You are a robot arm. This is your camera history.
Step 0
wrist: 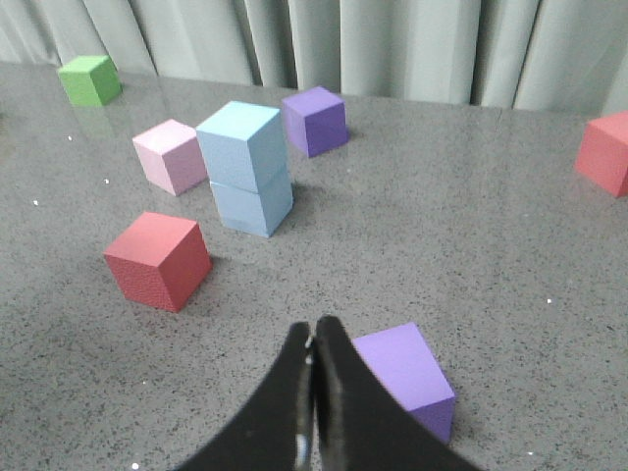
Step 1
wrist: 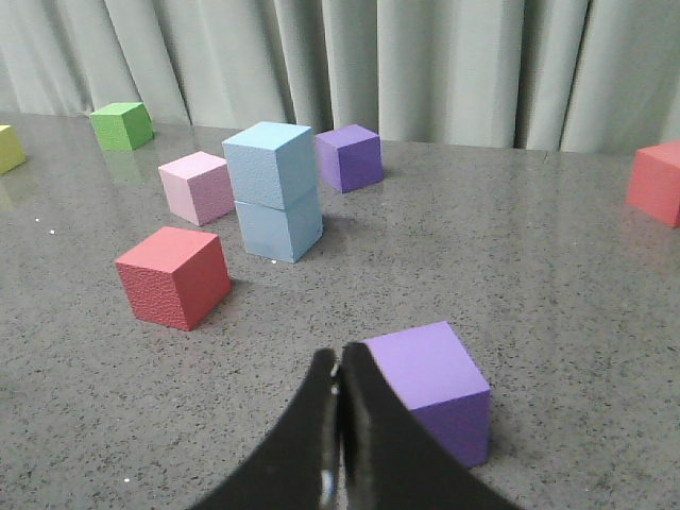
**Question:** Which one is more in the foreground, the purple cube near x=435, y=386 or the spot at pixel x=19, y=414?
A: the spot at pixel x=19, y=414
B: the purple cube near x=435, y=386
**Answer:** B

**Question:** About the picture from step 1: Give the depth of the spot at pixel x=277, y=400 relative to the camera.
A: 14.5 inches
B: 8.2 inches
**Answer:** A

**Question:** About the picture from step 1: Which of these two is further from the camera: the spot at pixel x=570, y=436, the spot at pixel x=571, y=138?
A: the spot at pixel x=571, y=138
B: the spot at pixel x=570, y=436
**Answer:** A

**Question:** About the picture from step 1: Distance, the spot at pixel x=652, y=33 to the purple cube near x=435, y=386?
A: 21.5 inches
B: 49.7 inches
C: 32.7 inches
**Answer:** A

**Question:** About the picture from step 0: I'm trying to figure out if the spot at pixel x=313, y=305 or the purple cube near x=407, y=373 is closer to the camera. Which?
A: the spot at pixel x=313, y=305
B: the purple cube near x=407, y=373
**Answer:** B

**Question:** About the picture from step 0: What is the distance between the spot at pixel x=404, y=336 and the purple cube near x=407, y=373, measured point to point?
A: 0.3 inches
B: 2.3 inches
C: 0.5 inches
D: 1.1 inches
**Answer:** D

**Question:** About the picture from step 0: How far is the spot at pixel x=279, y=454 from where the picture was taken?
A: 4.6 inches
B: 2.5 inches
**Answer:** B

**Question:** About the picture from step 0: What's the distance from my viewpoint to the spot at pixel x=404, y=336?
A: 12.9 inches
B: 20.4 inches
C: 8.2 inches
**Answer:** A

